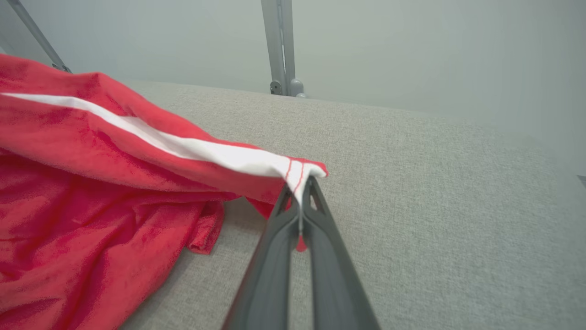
Okay, the spot at <320, 156> versus the spot at <360, 32>: which one's closer to the camera?
A. the spot at <320, 156>
B. the spot at <360, 32>

A.

Tell me how much more distant the spot at <301, 69> is than the spot at <485, 17>.
A. 21.6 centimetres
B. 39.0 centimetres

A.

What is the depth value of the spot at <421, 45>?
A. 51.4 centimetres
B. 24.5 centimetres

A.

